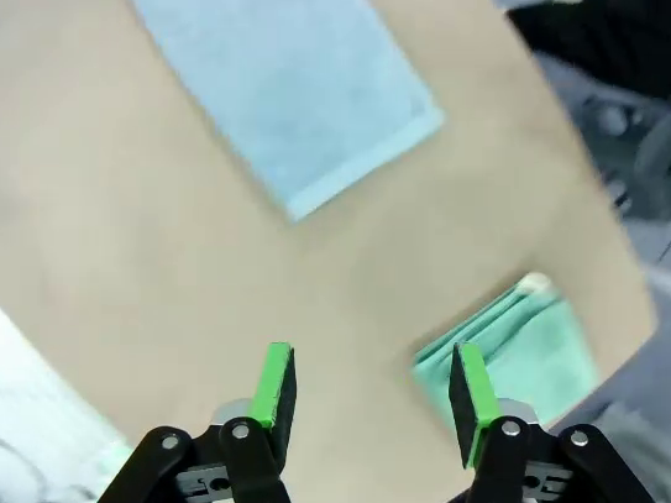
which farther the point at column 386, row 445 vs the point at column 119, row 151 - the point at column 386, row 445
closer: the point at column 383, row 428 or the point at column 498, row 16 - the point at column 498, row 16
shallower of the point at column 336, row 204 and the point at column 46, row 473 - the point at column 336, row 204
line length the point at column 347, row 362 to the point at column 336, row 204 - 0.16 m
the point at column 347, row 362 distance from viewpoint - 0.44 m
